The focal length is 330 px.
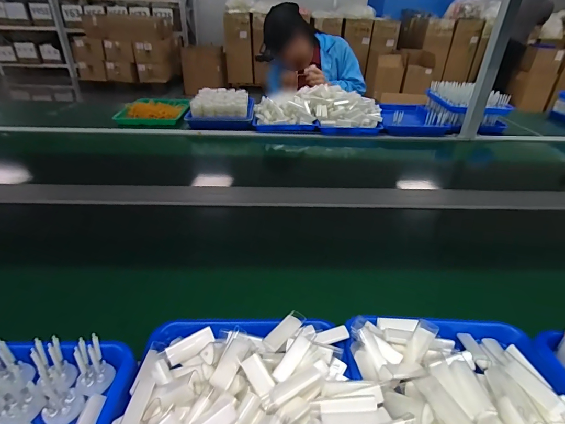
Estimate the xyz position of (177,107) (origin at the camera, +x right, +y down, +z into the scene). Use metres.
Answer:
(-0.462, -0.459, 1.448)

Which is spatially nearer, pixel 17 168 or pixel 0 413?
pixel 0 413

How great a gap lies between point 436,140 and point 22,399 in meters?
1.284

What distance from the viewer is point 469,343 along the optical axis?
428mm

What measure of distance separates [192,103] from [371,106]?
669mm

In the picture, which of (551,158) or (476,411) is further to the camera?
(551,158)

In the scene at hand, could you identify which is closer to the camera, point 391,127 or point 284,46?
point 391,127

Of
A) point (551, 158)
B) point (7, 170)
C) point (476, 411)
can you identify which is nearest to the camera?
point (476, 411)

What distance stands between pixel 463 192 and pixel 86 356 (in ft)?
3.813

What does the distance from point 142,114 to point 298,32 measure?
0.772 metres

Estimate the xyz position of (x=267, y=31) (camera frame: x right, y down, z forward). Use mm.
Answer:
(-68, -797, 1455)

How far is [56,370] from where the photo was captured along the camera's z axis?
1.167 ft

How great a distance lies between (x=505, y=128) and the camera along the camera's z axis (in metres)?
1.213

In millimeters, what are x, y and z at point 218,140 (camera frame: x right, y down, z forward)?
(-237, -264, 1217)

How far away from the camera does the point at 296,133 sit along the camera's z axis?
47.29 inches

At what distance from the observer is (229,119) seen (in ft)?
3.981

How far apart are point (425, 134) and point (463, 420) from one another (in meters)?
1.082

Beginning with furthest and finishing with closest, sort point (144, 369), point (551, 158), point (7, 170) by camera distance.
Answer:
point (7, 170) > point (551, 158) > point (144, 369)

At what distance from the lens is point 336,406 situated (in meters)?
0.323

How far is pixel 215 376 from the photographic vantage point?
355mm

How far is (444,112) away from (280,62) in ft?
2.442

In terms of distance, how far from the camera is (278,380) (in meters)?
0.352

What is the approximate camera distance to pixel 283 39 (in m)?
1.476
